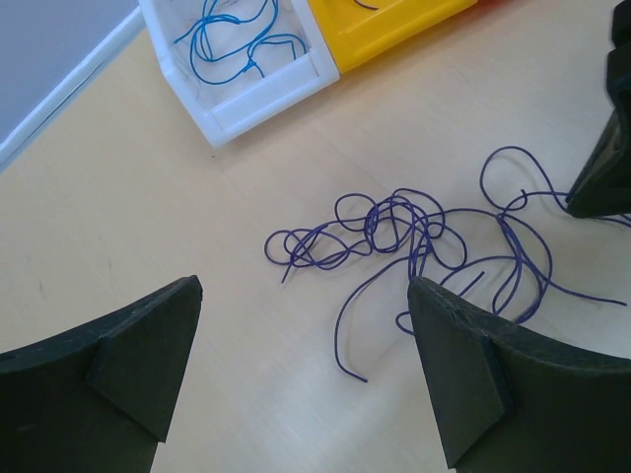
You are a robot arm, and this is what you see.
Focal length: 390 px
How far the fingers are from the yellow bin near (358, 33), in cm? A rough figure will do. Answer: 23
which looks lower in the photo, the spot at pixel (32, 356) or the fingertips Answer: the spot at pixel (32, 356)
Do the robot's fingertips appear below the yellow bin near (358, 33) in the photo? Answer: yes
